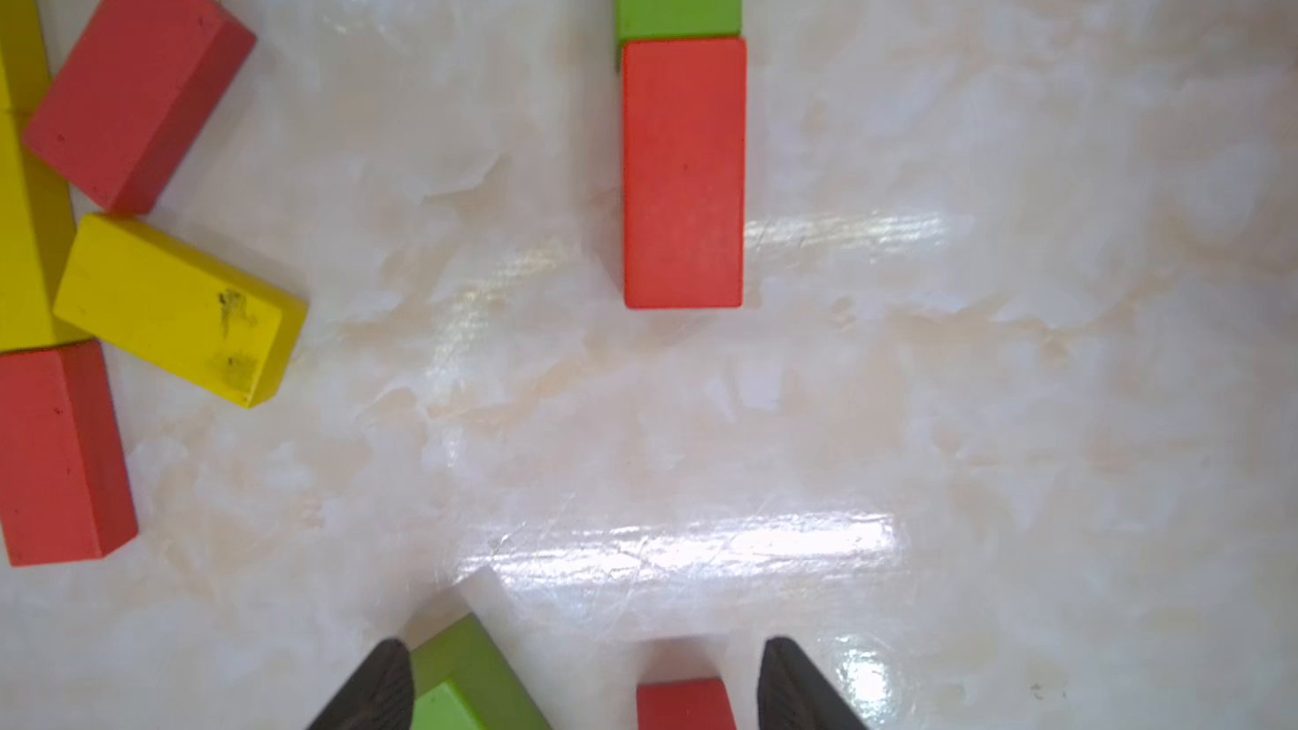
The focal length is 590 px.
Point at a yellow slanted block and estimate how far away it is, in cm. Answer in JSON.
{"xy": [150, 293], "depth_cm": 16.5}
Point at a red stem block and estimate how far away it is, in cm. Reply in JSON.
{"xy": [686, 729], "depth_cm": 17.3}
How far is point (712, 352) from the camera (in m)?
0.178
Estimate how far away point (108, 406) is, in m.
0.182
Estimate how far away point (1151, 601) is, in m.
0.185
